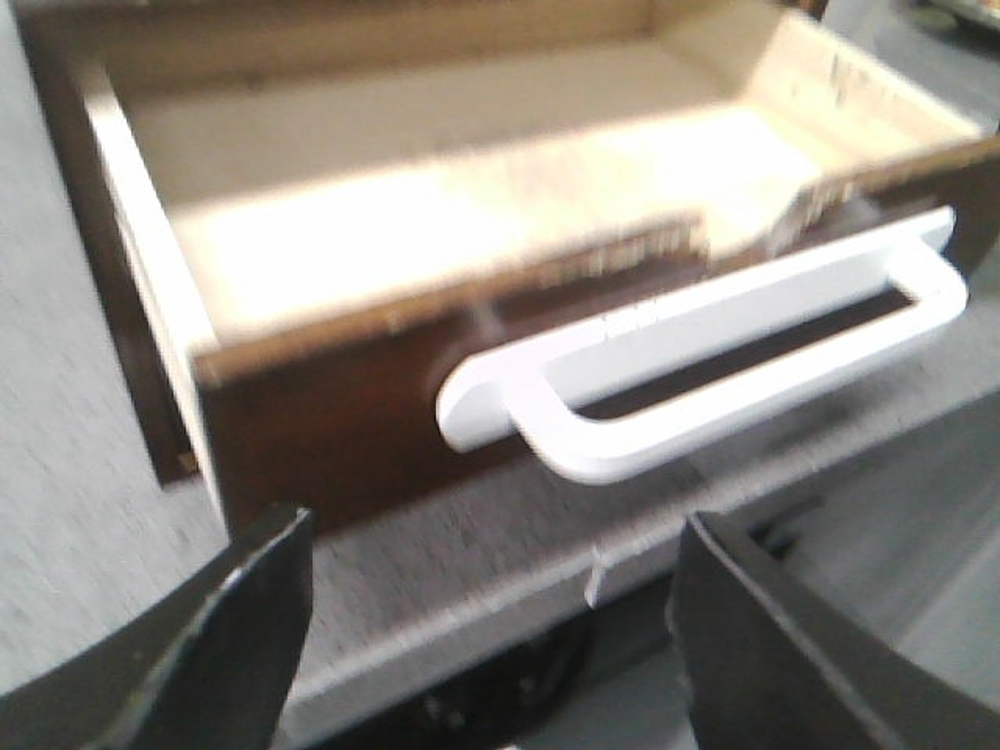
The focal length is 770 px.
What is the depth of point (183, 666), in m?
0.071
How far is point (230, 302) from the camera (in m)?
0.276
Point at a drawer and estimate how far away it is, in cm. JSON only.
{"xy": [338, 202], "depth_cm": 32.1}
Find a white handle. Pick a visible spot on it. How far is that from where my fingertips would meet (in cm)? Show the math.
Where the fingertips would meet: pixel (498, 562), depth ≈ 11.6 cm
White handle: pixel (525, 386), depth ≈ 19.9 cm
Ahead = object depth - fingertip depth = 19.9 - 11.6 = 8.3 cm
Right of the fingertips ≈ 0.7 cm
Down from the fingertips ≈ -2.2 cm
Total distance = √(ahead² + right² + down²) = √(8.3² + 0.7² + (-2.2)²) = 8.6 cm
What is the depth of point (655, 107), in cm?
41.0
